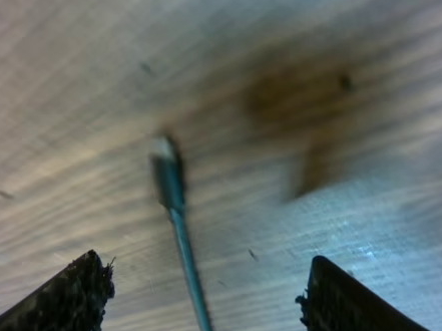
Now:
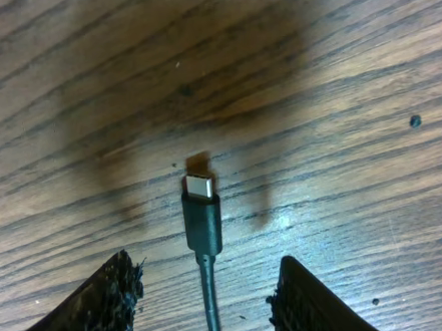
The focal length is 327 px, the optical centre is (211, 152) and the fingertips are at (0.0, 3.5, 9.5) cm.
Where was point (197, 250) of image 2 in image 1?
[165, 204]
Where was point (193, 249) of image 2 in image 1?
[162, 204]
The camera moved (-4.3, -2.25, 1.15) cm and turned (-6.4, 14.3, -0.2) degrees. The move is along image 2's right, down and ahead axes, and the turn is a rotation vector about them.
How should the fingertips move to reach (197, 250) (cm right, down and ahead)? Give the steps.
Match in image 1: (165, 204)
Lens distortion: small
With the camera's turn undone = (165, 204) rotated by (6.4, -14.3, 0.2) degrees = (78, 169)
Disparity in x = 78 - 197 = -119 px
Pixels from centre = 78 - 211 = -133 px
Depth = (focal length * move right - pixels from centre * move ahead) / disparity = (327 * (-4.3) - (-133) * 1.15) / (-119) = (-1406.1 - (-152.95)) / (-119) = -1253.15 / (-119) = 10.5 cm
Right of the camera = (x - centre x) * depth / focal length = (197 - 211) * 10.5 / 327 = -0.4 cm
Down from the camera = (y - centre y) * depth / focal length = (250 - 152) * 10.5 / 327 = 3.1 cm
Offset = (right, down, depth) - fingertips = (-0.4, 3.1, 10.5) - (0.0, 3.5, 9.5) = (-0.4, -0.4, 1.0) cm
Between the fingers? maybe
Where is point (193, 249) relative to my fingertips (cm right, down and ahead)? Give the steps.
Match in image 1: (162, 204)
Lens distortion: small
With the camera's turn undone = (162, 204) rotated by (6.4, -14.3, 0.2) degrees = (74, 169)
Disparity in x = 74 - 193 = -119 px
Pixels from centre = 74 - 211 = -137 px
Depth = (focal length * move right - pixels from centre * move ahead) / disparity = (327 * (-4.3) - (-137) * 1.15) / (-119) = (-1406.1 - (-157.55)) / (-119) = -1248.55 / (-119) = 10.5 cm
Right of the camera = (x - centre x) * depth / focal length = (193 - 211) * 10.5 / 327 = -0.6 cm
Down from the camera = (y - centre y) * depth / focal length = (249 - 152) * 10.5 / 327 = 3.1 cm
Offset = (right, down, depth) - fingertips = (-0.6, 3.1, 10.5) - (0.0, 3.5, 9.5) = (-0.6, -0.4, 1.0) cm
Between the fingers? maybe
